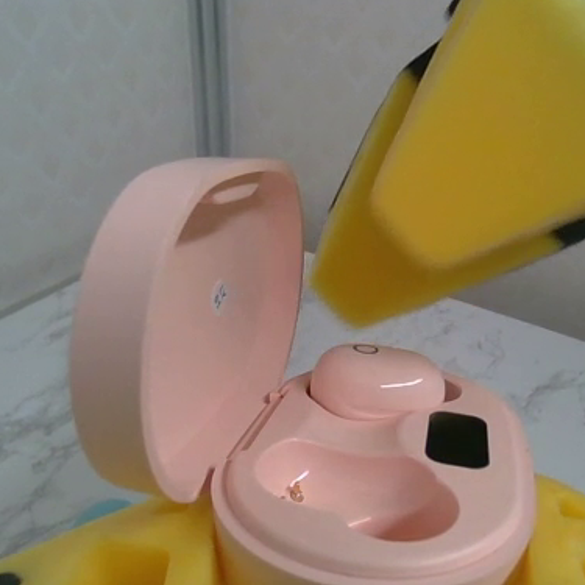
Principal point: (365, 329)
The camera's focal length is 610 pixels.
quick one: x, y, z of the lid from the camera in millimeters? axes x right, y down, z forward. -24, -2, 81
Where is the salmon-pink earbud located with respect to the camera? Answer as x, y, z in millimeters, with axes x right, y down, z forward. -1, 8, 92
